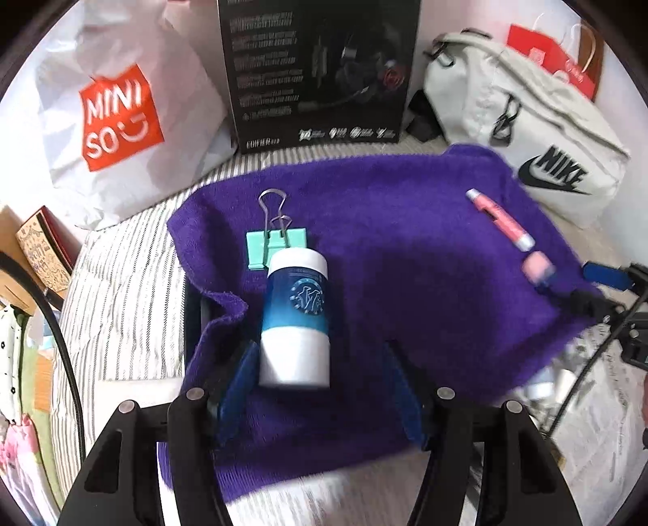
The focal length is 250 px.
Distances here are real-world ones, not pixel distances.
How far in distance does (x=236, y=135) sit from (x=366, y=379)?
29.5cm

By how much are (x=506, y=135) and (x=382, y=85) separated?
6.22 inches

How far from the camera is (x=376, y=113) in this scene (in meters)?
0.249

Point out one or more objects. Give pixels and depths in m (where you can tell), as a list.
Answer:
- bottle (295, 316): 0.119 m
- striped sheet (121, 307): 0.164 m
- green clip (271, 247)

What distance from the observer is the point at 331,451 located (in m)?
0.110

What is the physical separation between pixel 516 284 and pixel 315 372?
7.30 inches

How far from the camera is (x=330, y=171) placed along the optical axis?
19.7cm

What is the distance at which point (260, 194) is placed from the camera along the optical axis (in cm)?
19.1

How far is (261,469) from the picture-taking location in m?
0.104

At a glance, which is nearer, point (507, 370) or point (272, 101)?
point (507, 370)

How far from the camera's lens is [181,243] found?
0.148 meters

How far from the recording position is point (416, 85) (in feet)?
0.909

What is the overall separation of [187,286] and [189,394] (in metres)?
0.079

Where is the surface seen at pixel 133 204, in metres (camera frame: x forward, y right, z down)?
(0.204, -0.203, -0.083)

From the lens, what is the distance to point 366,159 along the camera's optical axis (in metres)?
0.199

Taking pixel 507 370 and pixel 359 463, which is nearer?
pixel 359 463

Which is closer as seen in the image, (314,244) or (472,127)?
(314,244)

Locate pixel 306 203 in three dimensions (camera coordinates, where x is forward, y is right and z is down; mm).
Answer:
(203, -12, -65)
